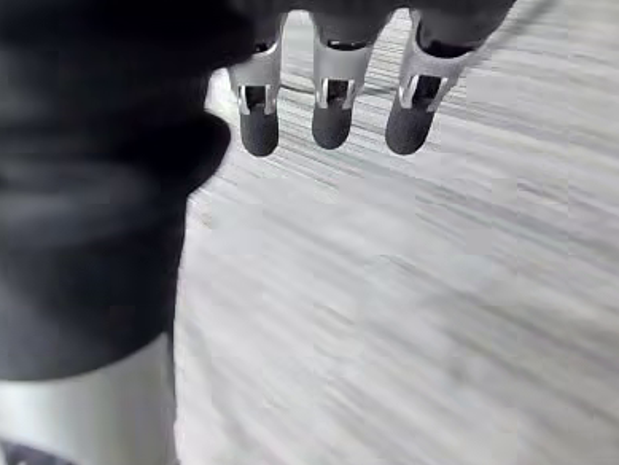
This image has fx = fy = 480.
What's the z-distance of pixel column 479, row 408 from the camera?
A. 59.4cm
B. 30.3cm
A
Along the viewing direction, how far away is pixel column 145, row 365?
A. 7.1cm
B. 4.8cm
A
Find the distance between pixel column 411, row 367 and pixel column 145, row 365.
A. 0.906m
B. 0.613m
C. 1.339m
B
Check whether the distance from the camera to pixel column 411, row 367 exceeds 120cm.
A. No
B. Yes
A
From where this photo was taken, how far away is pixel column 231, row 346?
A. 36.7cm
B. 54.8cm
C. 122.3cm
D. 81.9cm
D
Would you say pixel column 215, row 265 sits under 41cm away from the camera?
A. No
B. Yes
A
